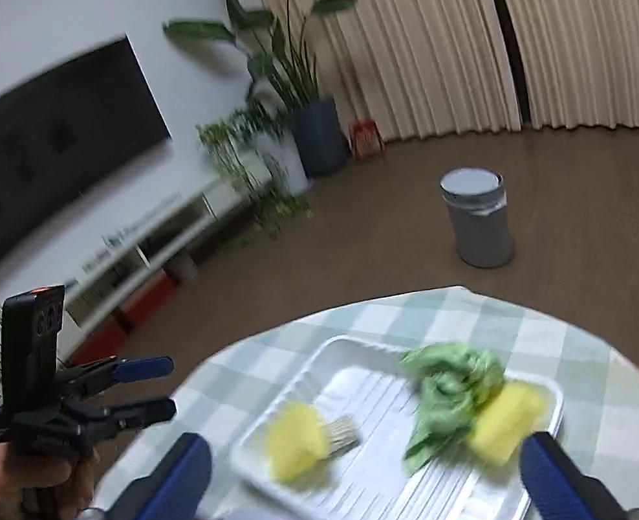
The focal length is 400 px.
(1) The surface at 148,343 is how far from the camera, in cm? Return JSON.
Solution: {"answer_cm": 177.2}
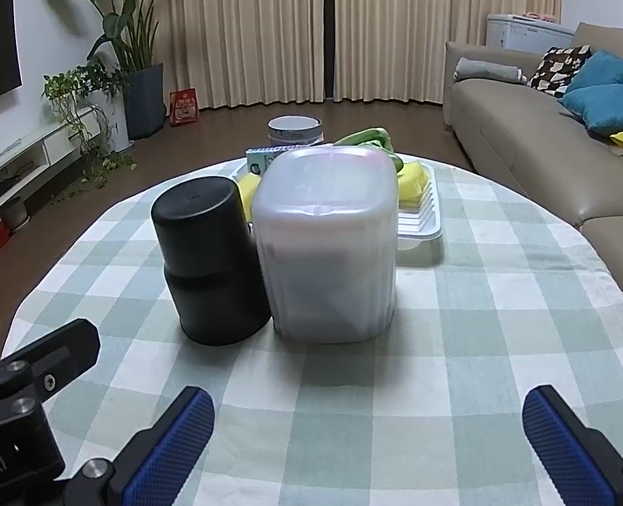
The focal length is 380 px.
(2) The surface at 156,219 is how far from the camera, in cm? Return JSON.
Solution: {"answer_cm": 25.3}
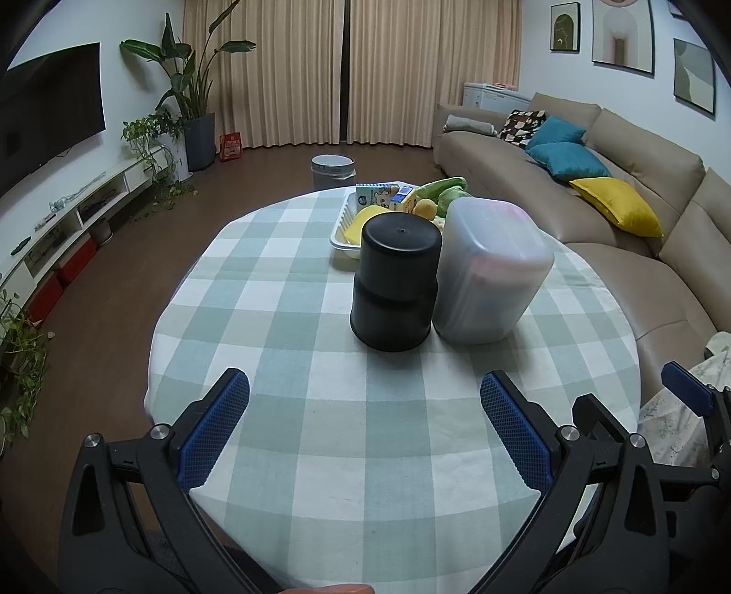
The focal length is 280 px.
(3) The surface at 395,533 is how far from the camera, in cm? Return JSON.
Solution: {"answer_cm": 14.9}
